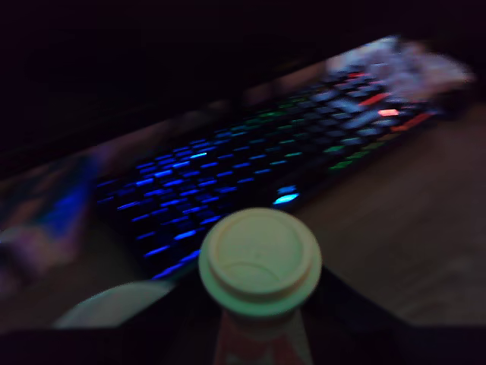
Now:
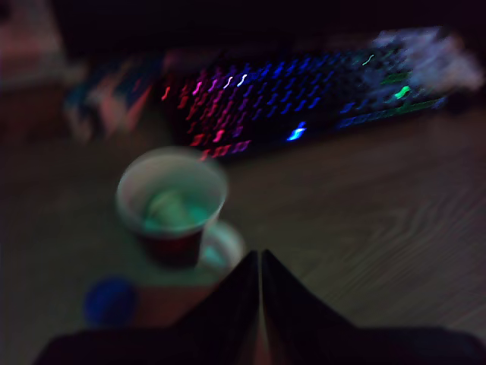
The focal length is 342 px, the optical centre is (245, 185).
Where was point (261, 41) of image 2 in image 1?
[201, 101]
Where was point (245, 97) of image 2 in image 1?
[206, 175]
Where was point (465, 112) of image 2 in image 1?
[462, 113]
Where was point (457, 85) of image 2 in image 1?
[443, 88]
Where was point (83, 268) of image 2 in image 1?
out of view
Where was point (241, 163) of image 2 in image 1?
hidden
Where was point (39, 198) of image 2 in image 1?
out of view
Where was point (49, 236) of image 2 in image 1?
out of view
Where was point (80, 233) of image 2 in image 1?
out of view
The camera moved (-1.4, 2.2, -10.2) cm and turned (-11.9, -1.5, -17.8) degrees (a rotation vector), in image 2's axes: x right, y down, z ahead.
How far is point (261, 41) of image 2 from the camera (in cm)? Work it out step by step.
Match in image 1: (201, 101)
Lens distortion: small
Without the rotation = (201, 101) rotated by (11.9, 1.5, 17.8) degrees = (248, 13)
Shift in y = 13 − 41 = -28 px
Pixels from centre = 13 − 185 = -172 px
Depth = (focal length × move down − pixels from centre × move ahead) / shift = (342 × 2.2 − (-172) × (-10.2)) / (-28) = (752.4 − 1754.4) / (-28) = -1002 / (-28) = 35.8 cm
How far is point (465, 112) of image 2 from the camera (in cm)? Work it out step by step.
Match in image 1: (462, 113)
Lens distortion: small
Without the rotation = (462, 113) rotated by (11.9, 1.5, 17.8) degrees = (509, 112)
Shift in x = 509 − 465 = 44 px
Pixels from centre = 509 − 245 = 264 px
Depth = (focal length × move right − pixels from centre × move ahead) / shift = (342 × (-1.4) − 264 × (-10.2)) / 44 = (-478.8 − (-2692.8)) / 44 = 2214 / 44 = 50.3 cm
